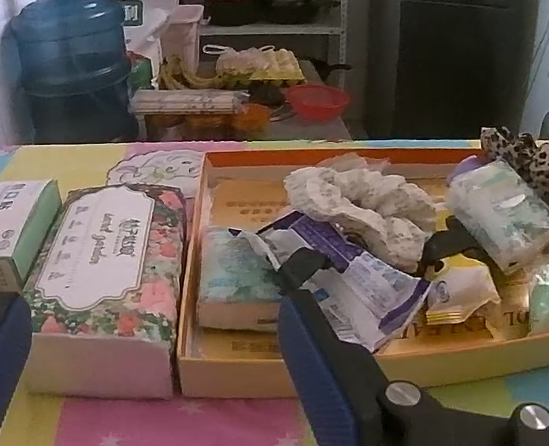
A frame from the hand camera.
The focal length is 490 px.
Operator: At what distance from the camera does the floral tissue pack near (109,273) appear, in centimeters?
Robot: About 24.1 centimeters.
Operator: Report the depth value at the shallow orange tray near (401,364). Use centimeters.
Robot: About 24.1 centimeters.
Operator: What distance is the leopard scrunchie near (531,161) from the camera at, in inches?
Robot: 12.7 inches, roughly.
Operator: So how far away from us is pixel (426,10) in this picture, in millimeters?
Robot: Approximately 1765 millimeters.
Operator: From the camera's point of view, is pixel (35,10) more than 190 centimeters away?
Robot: Nope
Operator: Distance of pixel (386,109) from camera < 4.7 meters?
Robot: Yep
